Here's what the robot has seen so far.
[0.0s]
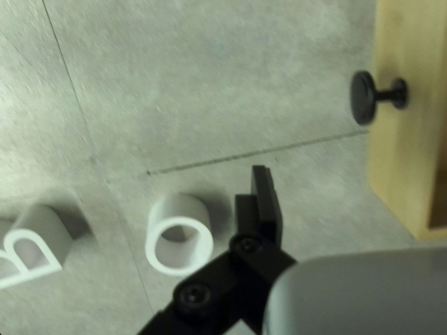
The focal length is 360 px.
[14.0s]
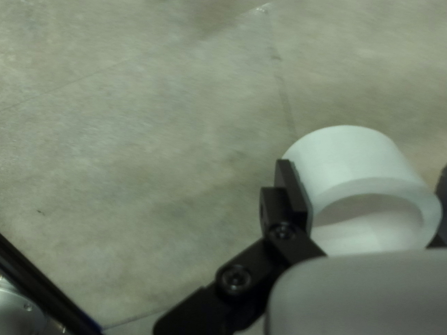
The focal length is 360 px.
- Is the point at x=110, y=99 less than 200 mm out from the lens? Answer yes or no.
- no
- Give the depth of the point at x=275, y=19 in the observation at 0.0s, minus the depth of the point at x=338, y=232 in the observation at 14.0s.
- 110 mm
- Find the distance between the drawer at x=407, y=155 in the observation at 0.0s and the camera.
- 208 mm
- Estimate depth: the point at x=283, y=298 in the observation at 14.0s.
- 75 mm
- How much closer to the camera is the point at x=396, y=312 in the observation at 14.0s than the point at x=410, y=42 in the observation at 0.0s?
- 121 mm
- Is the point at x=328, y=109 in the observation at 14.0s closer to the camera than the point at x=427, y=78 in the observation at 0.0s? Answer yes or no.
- no
